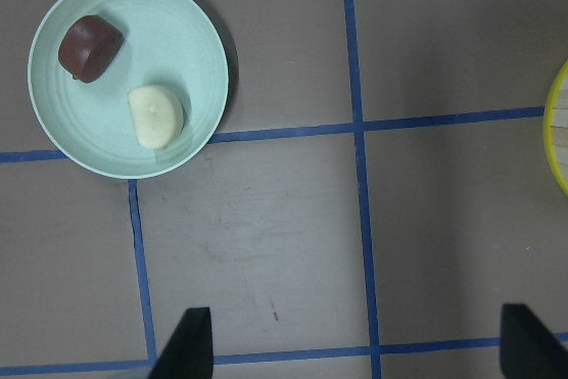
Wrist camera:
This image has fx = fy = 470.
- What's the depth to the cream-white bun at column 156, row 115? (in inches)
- Approx. 17.7 inches
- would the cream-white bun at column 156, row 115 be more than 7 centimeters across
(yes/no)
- No
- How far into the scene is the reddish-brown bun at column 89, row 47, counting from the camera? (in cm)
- Approx. 44.7 centimeters
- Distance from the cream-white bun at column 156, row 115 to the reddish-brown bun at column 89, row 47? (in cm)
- Approx. 9.0 centimeters
